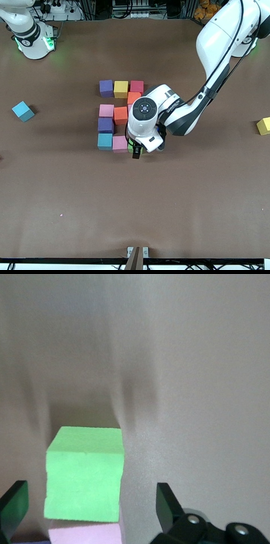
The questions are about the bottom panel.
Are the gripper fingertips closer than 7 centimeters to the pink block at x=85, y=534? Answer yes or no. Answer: yes
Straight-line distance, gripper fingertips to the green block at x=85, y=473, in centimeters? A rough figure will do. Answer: 2 centimeters
